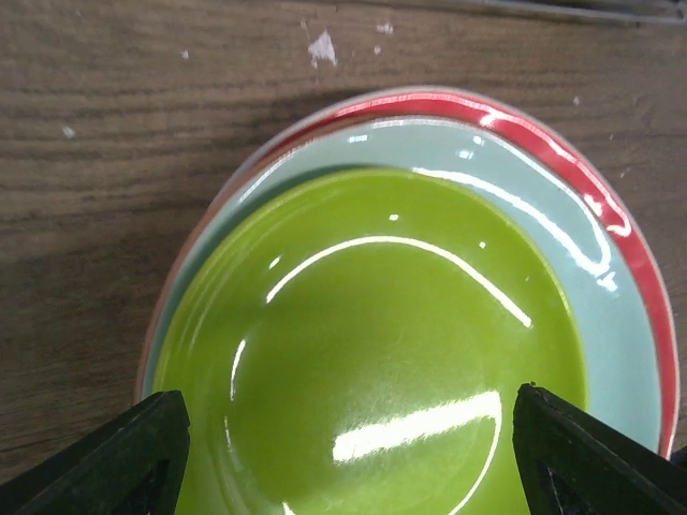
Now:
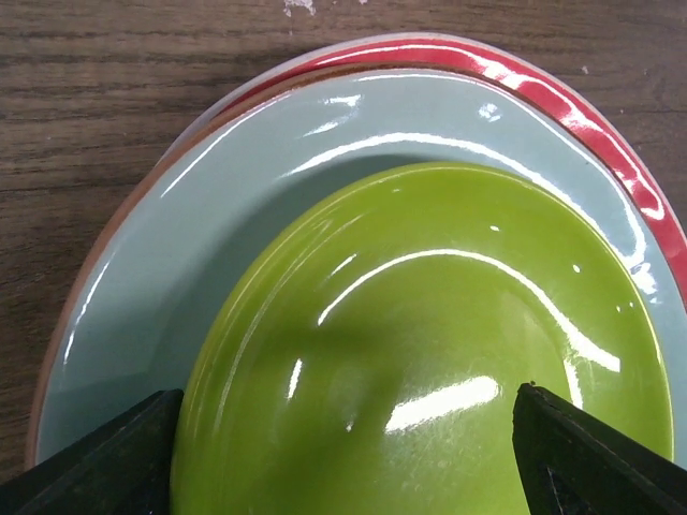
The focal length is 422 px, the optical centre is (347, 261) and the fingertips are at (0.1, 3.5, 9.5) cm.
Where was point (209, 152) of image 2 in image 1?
[258, 186]
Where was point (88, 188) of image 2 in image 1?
[159, 210]
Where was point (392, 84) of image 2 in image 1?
[396, 129]
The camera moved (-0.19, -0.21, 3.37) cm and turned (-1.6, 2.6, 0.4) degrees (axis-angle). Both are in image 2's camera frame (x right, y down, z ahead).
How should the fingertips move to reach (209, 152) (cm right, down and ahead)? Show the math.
In image 1: (258, 186)
Lens distortion: small
Without the rotation = (258, 186) rotated by (1.6, -2.6, -0.4) degrees = (237, 174)
Parallax in x = 237 - 209 = 28 px
Pixels from centre = 237 - 347 = -110 px
Depth = (focal length × move right - pixels from centre × move ahead) / parallax = (422 × (-0.19) - (-110) × 3.37) / 28 = (-80.18 - (-370.7)) / 28 = 290.52 / 28 = 10.4 cm
Right of the camera = (x - centre x) × depth / focal length = (209 - 347) × 10.4 / 422 = -3.4 cm
Down from the camera = (y - centre y) × depth / focal length = (152 - 261) × 10.4 / 422 = -2.7 cm
Offset = (right, down, depth) - fingertips = (-3.4, -2.7, 10.4) - (0.1, 3.5, 9.5) = (-3.5, -6.2, 0.9) cm
Between the fingers? no
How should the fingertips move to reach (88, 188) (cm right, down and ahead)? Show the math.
In image 1: (159, 210)
Lens distortion: small
Without the rotation = (159, 210) rotated by (1.6, -2.6, -0.4) degrees = (134, 198)
Parallax in x = 134 - 88 = 46 px
Pixels from centre = 134 - 347 = -213 px
Depth = (focal length × move right - pixels from centre × move ahead) / parallax = (422 × (-0.19) - (-213) × 3.37) / 46 = (-80.18 - (-717.81)) / 46 = 637.63 / 46 = 13.9 cm
Right of the camera ≈ -8.7 cm
Down from the camera ≈ -2.4 cm
Offset = (right, down, depth) - fingertips = (-8.7, -2.4, 13.9) - (0.1, 3.5, 9.5) = (-8.8, -5.9, 4.4) cm
Between the fingers? no
